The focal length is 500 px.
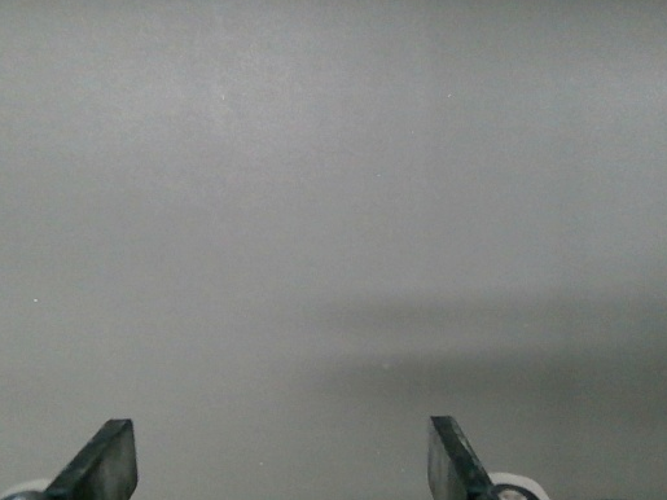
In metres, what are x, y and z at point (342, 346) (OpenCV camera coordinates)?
(0.009, 0.104, 0.542)

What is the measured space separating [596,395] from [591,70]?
344 millimetres

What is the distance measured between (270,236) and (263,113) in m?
0.125

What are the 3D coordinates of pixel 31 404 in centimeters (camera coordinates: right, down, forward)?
(-33.9, 17.4, 54.2)

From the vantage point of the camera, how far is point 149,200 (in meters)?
0.517

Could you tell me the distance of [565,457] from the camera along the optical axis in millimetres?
566

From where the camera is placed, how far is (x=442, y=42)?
504 mm

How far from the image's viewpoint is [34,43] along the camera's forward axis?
495mm

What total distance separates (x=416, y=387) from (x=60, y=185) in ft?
1.432

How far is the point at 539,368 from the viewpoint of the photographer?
1.808 ft

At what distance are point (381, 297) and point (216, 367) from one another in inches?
7.66

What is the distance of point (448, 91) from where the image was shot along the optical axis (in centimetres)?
51.0

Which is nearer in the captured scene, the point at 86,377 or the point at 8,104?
the point at 8,104

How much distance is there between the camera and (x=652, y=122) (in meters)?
0.520

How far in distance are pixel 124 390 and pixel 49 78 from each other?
0.338 meters

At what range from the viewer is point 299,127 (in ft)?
1.677

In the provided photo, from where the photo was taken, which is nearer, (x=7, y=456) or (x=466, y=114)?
(x=466, y=114)

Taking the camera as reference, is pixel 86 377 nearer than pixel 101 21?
No

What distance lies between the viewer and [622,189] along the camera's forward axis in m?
0.528

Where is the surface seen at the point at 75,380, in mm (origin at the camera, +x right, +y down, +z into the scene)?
(-286, 144, 540)

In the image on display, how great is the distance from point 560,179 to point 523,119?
0.237 feet
